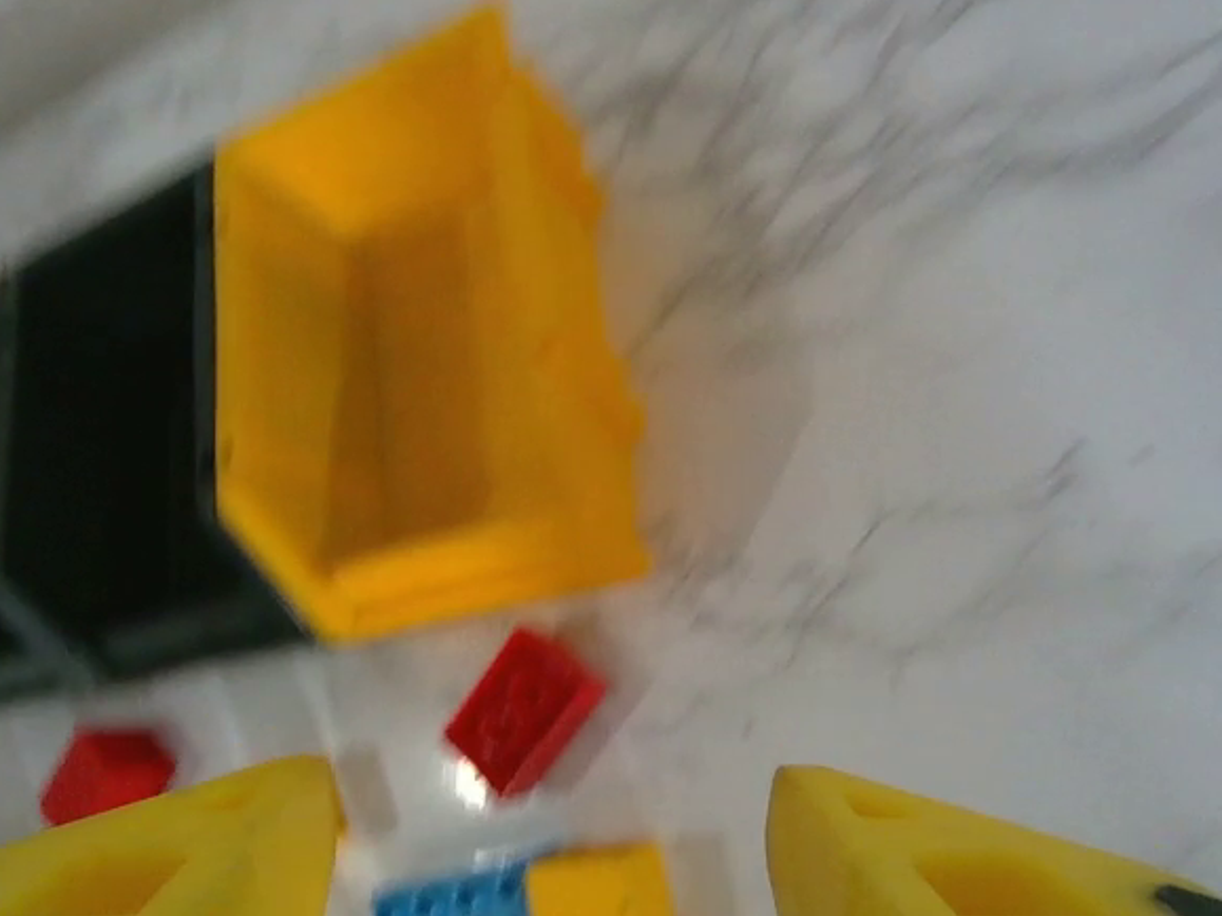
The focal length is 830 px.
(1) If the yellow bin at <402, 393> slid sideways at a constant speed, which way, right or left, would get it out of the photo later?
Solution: right
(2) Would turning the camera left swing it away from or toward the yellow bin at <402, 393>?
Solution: toward
